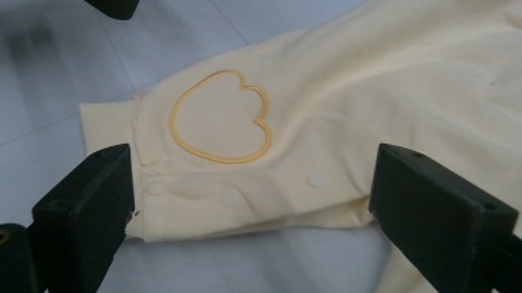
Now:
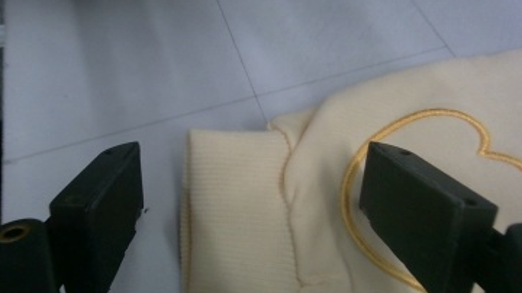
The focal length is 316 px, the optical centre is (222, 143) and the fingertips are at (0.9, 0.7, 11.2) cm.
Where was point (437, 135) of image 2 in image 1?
[221, 85]
